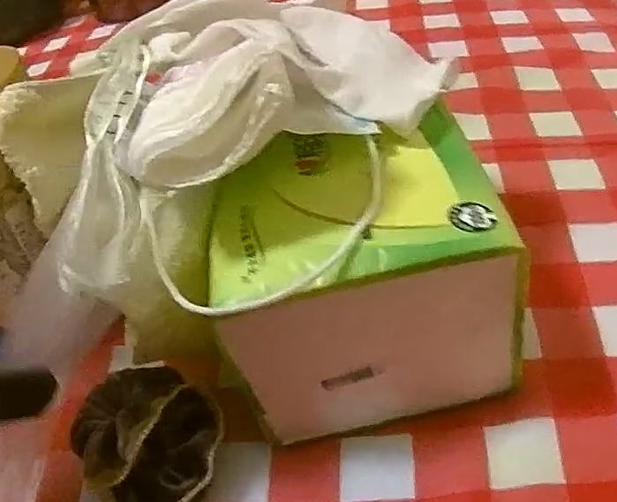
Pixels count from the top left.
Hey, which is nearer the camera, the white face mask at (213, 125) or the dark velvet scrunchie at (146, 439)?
the white face mask

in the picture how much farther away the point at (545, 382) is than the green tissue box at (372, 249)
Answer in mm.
51 millimetres

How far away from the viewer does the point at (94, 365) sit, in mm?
305 millimetres

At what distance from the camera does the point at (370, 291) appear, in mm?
197 millimetres

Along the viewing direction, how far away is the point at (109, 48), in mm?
299 millimetres

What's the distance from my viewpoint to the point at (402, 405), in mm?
238 millimetres

